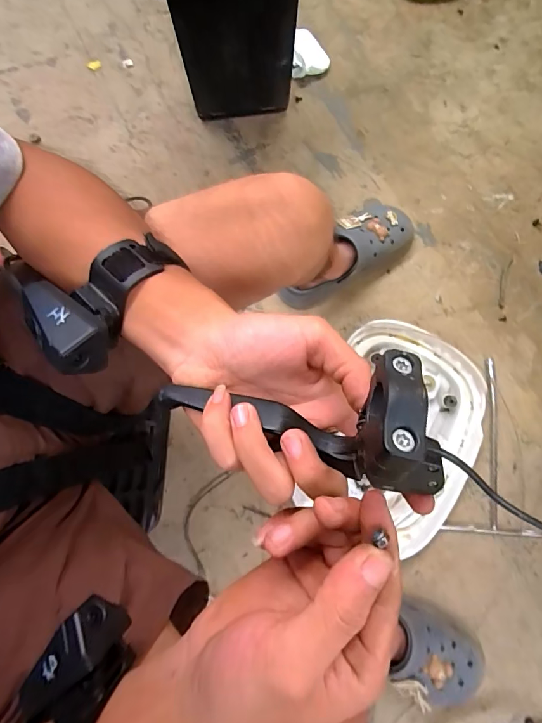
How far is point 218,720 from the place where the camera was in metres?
0.19

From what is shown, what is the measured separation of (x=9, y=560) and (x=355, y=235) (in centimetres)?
59.9

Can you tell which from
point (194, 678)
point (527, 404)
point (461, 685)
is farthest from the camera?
point (527, 404)

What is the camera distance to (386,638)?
189 mm

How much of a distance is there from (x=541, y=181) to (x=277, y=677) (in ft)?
2.92

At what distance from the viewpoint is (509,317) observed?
27.44 inches

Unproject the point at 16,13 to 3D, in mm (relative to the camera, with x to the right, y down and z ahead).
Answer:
(-536, -743, 762)

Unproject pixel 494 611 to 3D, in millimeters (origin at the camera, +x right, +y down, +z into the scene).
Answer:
(350, 373, 665)

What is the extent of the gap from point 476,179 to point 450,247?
156 millimetres

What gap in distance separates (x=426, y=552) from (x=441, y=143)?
74.6 cm

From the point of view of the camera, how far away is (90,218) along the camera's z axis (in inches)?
10.63

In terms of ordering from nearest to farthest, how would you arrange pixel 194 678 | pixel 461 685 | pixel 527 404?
pixel 194 678 < pixel 461 685 < pixel 527 404

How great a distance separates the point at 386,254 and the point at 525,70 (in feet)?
1.73

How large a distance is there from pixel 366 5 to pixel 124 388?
36.54 inches

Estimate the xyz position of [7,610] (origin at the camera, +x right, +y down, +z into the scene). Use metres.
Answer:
(-0.191, 0.175, 0.333)

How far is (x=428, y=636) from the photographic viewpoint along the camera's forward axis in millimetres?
611

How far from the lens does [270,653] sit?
0.18 metres

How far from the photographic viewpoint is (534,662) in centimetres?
66.2

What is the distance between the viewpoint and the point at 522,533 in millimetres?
664

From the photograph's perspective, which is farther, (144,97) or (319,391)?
(144,97)

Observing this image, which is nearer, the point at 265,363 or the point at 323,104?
the point at 265,363

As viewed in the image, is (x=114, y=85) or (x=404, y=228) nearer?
(x=404, y=228)

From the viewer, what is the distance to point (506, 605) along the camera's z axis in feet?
2.19
